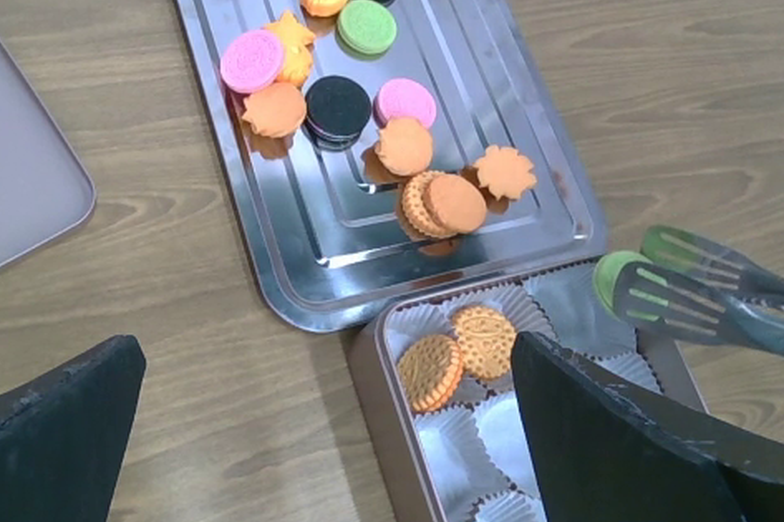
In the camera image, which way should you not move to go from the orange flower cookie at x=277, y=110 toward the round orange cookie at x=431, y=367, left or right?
left
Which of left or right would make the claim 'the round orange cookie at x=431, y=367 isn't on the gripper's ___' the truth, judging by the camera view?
left
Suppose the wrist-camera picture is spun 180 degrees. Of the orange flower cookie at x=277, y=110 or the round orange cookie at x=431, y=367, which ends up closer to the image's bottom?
the orange flower cookie
